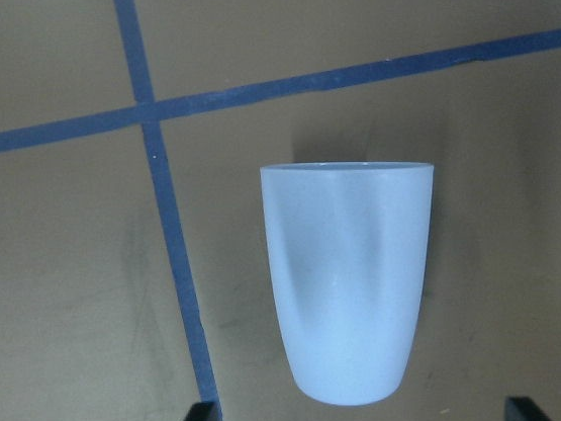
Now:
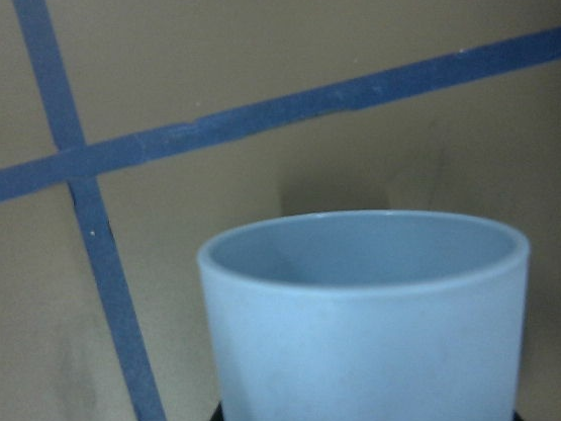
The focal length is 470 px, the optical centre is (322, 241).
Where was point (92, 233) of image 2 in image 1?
[154, 157]
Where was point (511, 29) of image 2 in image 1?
[418, 49]
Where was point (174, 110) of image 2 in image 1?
[211, 83]
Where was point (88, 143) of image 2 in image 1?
[156, 100]
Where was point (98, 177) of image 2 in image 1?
[161, 122]
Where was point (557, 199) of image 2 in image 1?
[442, 153]
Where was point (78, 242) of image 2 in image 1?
[144, 162]
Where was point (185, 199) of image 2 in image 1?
[214, 139]
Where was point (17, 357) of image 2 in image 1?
[98, 235]
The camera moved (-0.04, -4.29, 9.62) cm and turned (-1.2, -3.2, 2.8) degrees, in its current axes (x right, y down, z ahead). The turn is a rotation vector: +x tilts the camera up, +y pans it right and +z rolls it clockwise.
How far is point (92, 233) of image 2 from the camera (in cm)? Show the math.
In image 1: (154, 157)
Lens distortion: small
With the camera's turn undone = (154, 157) rotated by (1.2, 3.2, -2.8) degrees = (178, 156)
Parallax in x = 178 - 92 = 86 px
Pixels from centre = 178 - 322 = -144 px
Depth = (focal length × move right - pixels from centre × move ahead) / parallax = (470 × (-0.04) - (-144) × 9.62) / 86 = (-18.8 - (-1385.28)) / 86 = 1366.48 / 86 = 15.9 cm
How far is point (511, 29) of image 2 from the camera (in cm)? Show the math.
In image 1: (418, 49)
Lens distortion: small
With the camera's turn undone = (418, 49) rotated by (1.2, 3.2, -2.8) degrees = (437, 30)
Parallax in x = 437 - 511 = -74 px
Pixels from centre = 437 - 322 = 115 px
Depth = (focal length × move right - pixels from centre × move ahead) / parallax = (470 × (-0.04) - 115 × 9.62) / (-74) = (-18.8 - 1106.3) / (-74) = -1125.1 / (-74) = 15.2 cm
